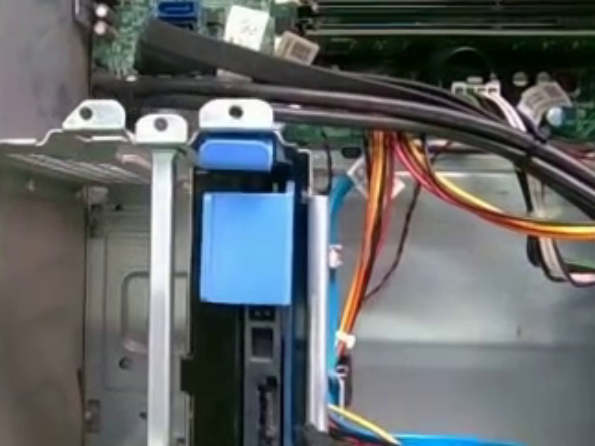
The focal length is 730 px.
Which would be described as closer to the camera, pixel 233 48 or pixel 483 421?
pixel 233 48

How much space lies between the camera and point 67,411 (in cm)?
28.2

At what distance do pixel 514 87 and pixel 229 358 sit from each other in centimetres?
18.6

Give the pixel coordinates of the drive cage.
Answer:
(148,323)

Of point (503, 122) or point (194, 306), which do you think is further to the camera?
point (503, 122)

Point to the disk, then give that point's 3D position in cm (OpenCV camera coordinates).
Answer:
(236, 400), at (-1.5, 4.2, 17.2)

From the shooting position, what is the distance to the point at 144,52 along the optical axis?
0.26 m

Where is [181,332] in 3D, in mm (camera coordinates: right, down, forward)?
(-29, 27, 177)

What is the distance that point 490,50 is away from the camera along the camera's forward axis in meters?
0.29

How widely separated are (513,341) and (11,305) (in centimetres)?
20.9

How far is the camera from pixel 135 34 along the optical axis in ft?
1.02

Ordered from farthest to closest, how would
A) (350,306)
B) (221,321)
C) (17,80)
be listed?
(350,306)
(17,80)
(221,321)

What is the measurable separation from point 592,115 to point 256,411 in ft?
0.69

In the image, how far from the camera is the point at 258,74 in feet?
0.79

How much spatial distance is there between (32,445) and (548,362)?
0.706ft

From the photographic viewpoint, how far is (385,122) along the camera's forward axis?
244mm

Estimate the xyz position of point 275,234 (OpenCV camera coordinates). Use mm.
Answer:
(-5, 3, 170)

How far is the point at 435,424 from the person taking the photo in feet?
1.06

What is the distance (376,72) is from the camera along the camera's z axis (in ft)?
0.99
